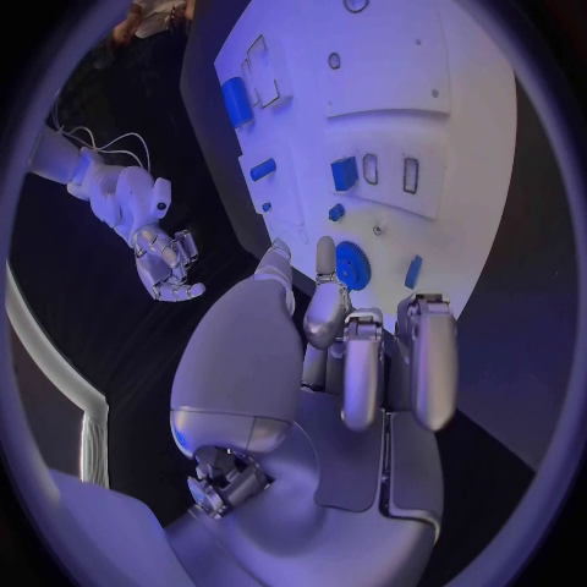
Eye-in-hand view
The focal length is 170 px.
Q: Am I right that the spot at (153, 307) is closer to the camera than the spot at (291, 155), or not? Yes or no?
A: No
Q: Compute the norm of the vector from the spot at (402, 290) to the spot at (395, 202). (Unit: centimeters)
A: The 3D distance between the spot at (402, 290) and the spot at (395, 202) comes to 9.3 centimeters.
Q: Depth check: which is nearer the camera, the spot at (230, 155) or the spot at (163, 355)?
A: Comparing the spot at (230, 155) with the spot at (163, 355), the nearer to the camera is the spot at (230, 155).
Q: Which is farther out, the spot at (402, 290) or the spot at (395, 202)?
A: Of the spot at (402, 290) and the spot at (395, 202), the camera is farther from the spot at (402, 290).
